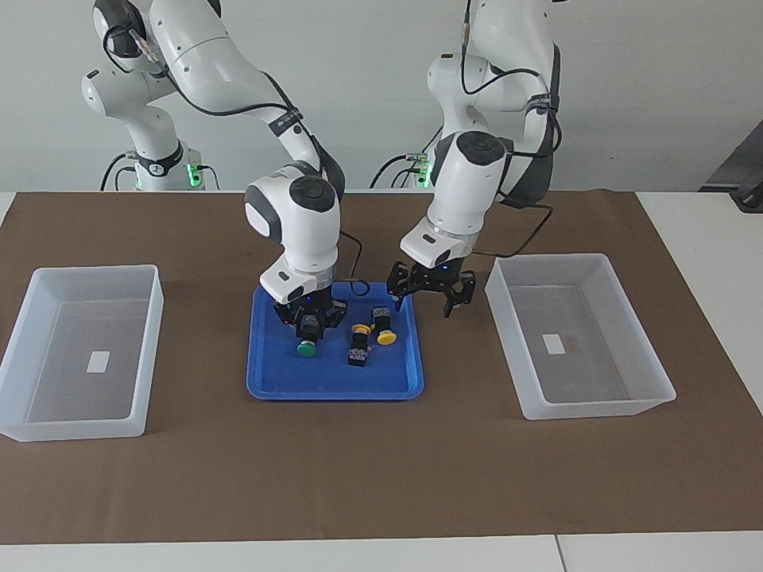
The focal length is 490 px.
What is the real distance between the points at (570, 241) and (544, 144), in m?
0.508
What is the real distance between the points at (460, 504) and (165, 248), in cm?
80.7
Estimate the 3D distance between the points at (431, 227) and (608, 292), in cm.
50.4
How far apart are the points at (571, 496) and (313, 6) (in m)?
1.447
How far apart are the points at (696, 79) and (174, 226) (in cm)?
190.6
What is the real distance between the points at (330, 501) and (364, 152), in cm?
145.5
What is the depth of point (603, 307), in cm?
102.7
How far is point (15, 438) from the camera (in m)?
0.860
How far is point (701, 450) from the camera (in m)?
0.885
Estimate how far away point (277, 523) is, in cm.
79.3
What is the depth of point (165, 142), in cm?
123.7
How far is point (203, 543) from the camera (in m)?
0.776
